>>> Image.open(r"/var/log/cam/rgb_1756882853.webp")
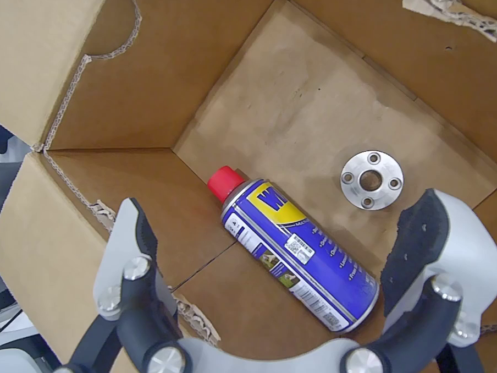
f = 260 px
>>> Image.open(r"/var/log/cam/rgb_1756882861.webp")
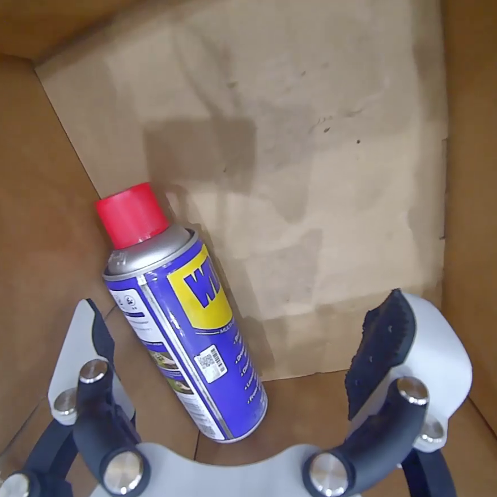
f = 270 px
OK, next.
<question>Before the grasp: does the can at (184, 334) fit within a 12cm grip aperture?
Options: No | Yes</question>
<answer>Yes</answer>
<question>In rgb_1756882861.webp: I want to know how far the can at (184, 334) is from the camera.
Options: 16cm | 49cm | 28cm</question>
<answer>16cm</answer>
